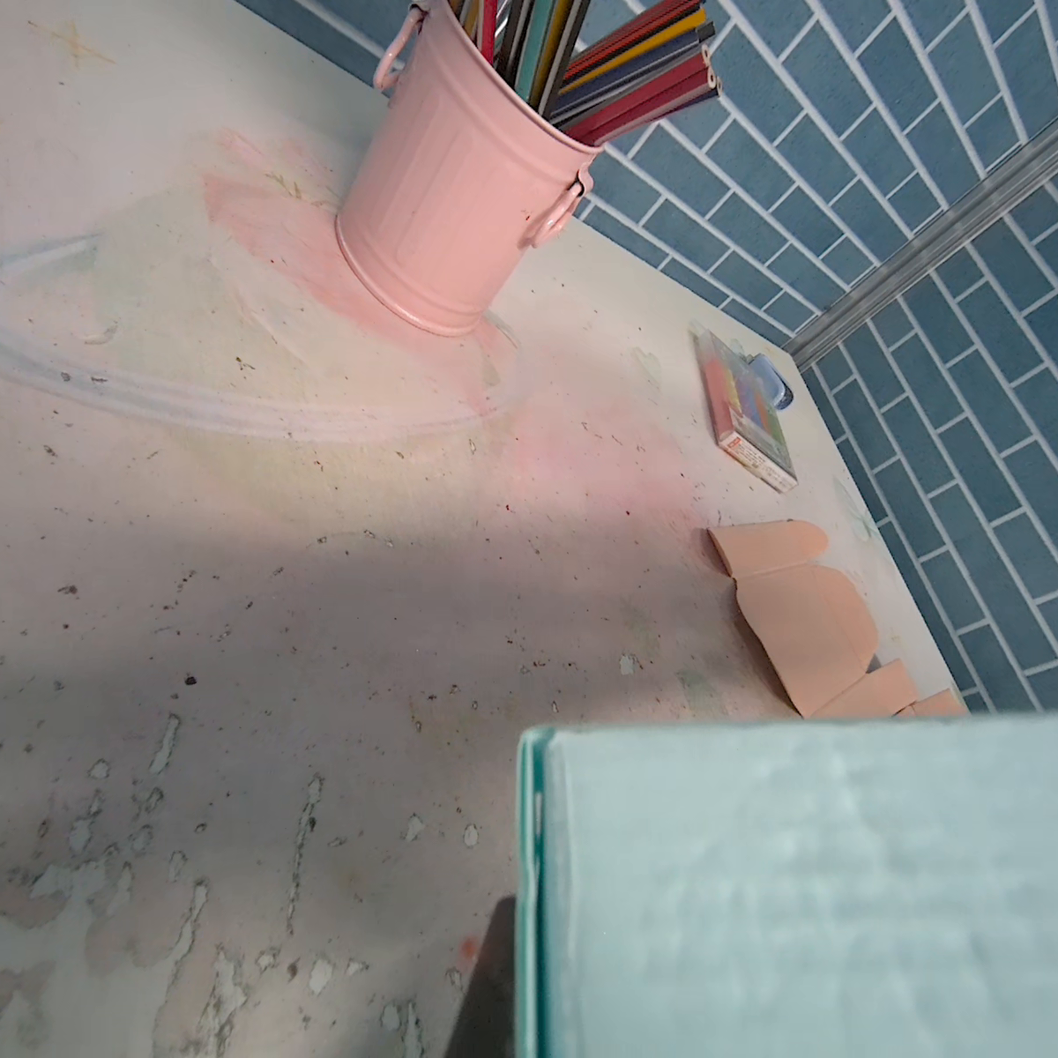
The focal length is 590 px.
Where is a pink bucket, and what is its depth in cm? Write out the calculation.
Location: (472, 182)
Edge pixels: (351, 268), (512, 89)
Size in the image = sqrt((512 - 351)**2 + (268 - 89)**2) = 241 px
Physical size ~ 11.9 cm
Distance from the camera = focal length * physical size / size in the image = 590 * 11.9 / 241 = 29.1 cm
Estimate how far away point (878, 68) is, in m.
0.55
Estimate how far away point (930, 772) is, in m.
0.07
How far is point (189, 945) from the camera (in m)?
0.16
